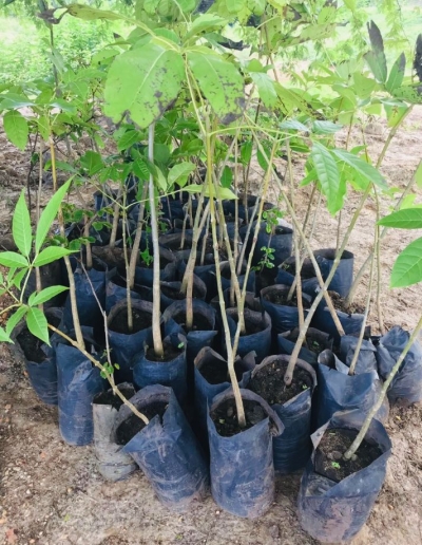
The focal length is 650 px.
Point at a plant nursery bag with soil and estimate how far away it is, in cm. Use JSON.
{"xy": [345, 494], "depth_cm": 105.6}
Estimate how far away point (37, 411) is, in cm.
140.3
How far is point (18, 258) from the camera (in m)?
0.835
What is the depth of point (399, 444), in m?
1.333
